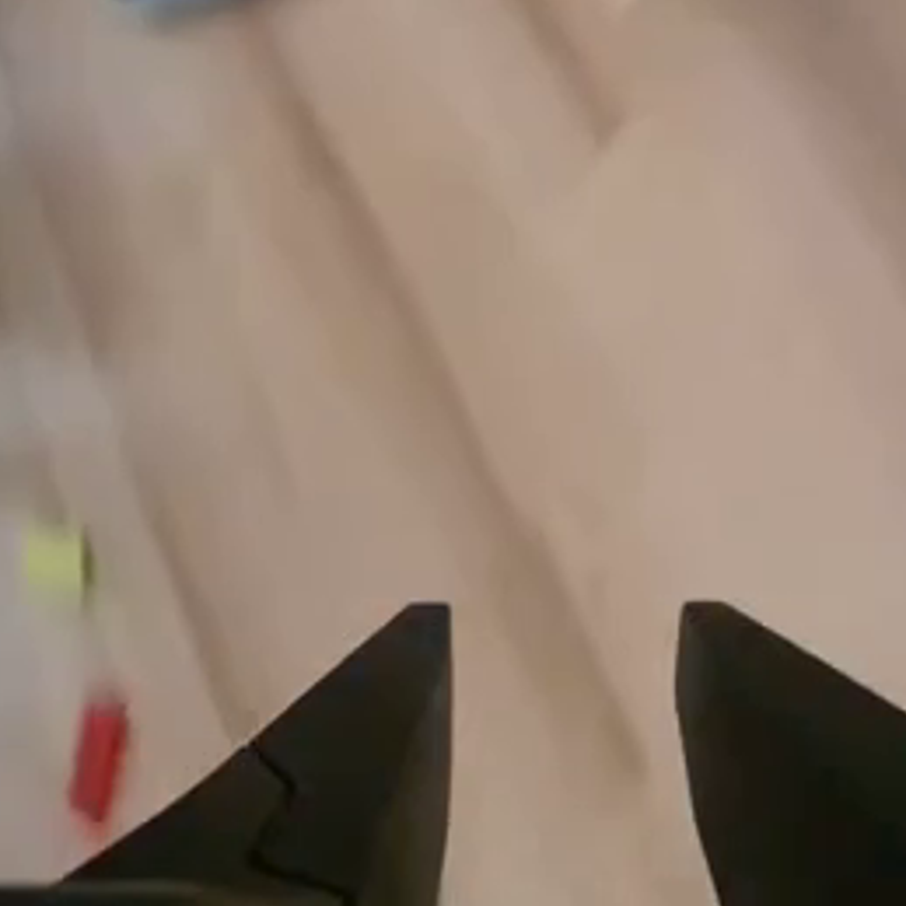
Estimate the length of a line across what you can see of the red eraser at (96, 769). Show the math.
True size ≈ 4.6 cm
Opposite edges: (87, 819), (110, 698)
Size in pixels = √((110 − 87)² + (819 − 698)²) = 123 px
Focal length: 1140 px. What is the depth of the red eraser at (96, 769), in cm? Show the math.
Depth = focal length × true size / size in pixels = 1140 × 4.6 / 123 = 42.6 cm
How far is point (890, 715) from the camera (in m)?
0.08
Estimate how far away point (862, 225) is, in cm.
24.3
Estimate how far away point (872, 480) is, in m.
0.24
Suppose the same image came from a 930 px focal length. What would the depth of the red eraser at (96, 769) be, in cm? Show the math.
Depth = focal length × true size / size in pixels = 930 × 4.6 / 123 = 34.8 cm
